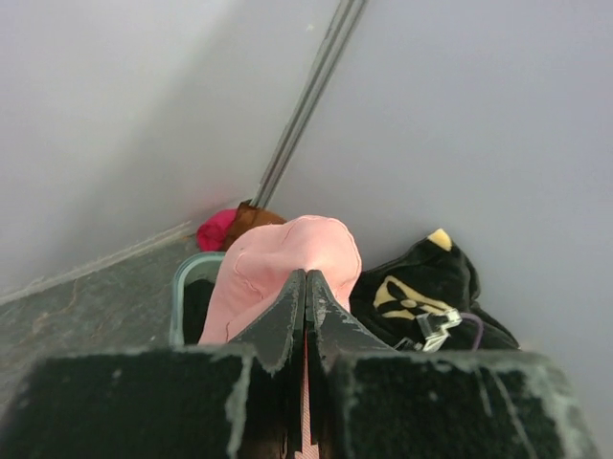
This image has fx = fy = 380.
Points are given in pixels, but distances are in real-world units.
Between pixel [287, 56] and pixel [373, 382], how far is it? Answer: 0.681m.
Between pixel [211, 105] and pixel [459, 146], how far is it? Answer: 0.416m.
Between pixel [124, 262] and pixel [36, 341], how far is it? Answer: 0.186m.
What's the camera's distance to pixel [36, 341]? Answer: 0.536m.
